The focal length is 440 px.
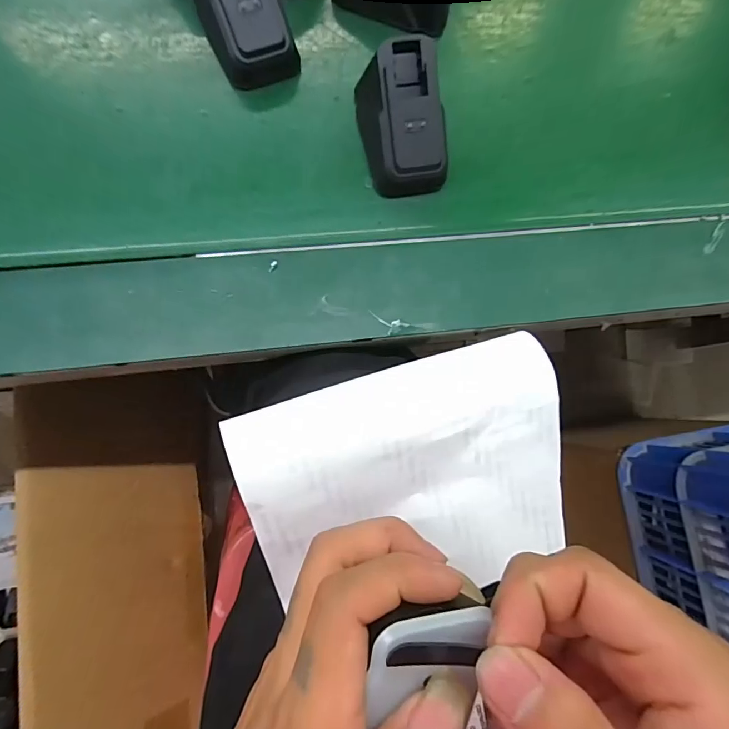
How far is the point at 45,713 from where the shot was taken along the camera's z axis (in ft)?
1.48

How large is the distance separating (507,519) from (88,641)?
0.51 meters

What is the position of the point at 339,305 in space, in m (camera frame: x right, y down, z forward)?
(-0.013, -0.032, 0.234)

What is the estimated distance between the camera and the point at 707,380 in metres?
1.07

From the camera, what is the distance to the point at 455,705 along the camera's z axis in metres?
0.13

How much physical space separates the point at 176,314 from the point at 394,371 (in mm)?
114

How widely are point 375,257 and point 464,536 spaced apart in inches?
6.31

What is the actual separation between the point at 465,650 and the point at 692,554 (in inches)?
19.73

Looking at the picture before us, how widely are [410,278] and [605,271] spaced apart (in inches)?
4.51

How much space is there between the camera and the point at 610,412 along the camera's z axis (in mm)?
1035

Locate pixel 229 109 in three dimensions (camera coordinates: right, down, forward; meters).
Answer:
(-0.075, -0.142, 0.245)

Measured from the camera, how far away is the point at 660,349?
1033 mm

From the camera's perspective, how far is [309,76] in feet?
0.82

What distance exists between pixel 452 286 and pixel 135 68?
0.693ft

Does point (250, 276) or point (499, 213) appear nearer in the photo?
point (250, 276)

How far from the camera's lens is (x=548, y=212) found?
0.851ft

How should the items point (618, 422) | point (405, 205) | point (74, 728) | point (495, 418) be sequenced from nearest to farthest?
point (495, 418) → point (405, 205) → point (74, 728) → point (618, 422)

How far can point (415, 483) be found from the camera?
0.742 ft

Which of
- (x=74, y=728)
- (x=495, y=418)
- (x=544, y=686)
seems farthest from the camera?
(x=74, y=728)

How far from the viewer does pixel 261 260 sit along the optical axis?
0.754 feet

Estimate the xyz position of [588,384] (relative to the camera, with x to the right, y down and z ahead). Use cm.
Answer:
(52.5, 4.8, 102.9)

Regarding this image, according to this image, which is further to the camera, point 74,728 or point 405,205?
point 74,728
